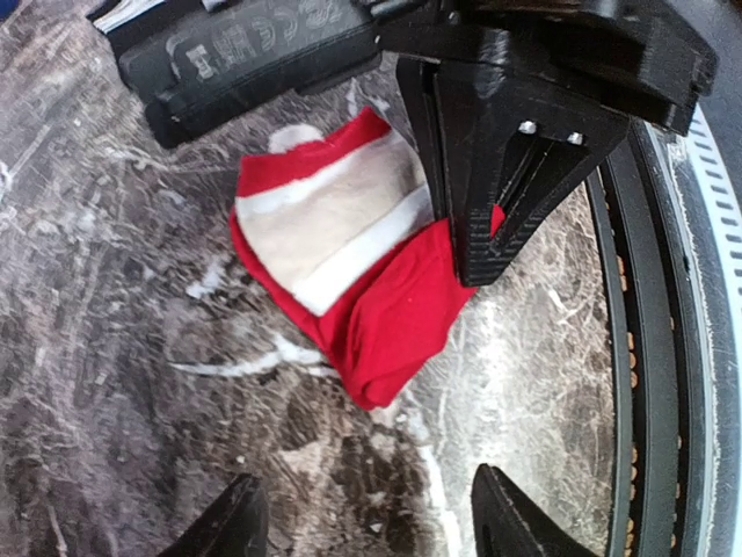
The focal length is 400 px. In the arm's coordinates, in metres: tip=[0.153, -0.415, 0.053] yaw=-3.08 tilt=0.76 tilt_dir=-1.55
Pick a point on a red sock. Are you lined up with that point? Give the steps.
Red sock: pixel (383, 313)
Spot straight below the gripper: (364, 469)
Gap right in the image ~ 0.005 m
Gap up in the image ~ 0.050 m
Image right, in the arm's axes = (cos(yaw), sin(yaw)) = (cos(-3.08), sin(-3.08)) = (-0.998, -0.062)
Image up, in the arm's axes = (-sin(yaw), cos(yaw)) = (0.062, -0.998)
Move = gap right * image right + gap up * image up = 0.005 * (-0.998, -0.062) + 0.050 * (0.062, -0.998) = (-0.002, -0.050) m
New position = tip + move = (0.153, -0.415) + (-0.002, -0.050) = (0.151, -0.465) m
Distance to move = sqrt((-0.002)**2 + (-0.050)**2) = 0.050 m
Lined up (within 0.02 m)? 0.050 >= 0.02, so no
